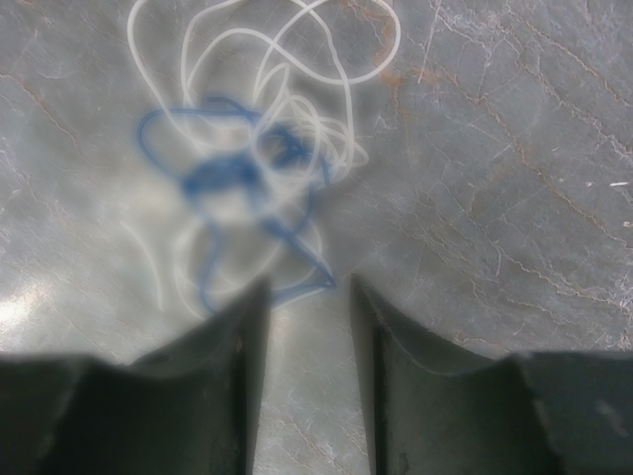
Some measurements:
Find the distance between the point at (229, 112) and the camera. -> 0.167 meters or so.
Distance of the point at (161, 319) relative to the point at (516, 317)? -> approx 0.175 meters
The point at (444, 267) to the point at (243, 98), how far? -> Roughly 0.122 meters.
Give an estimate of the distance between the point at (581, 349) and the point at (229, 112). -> approx 0.200 meters
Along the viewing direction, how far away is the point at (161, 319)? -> Roughly 0.194 meters from the viewpoint.
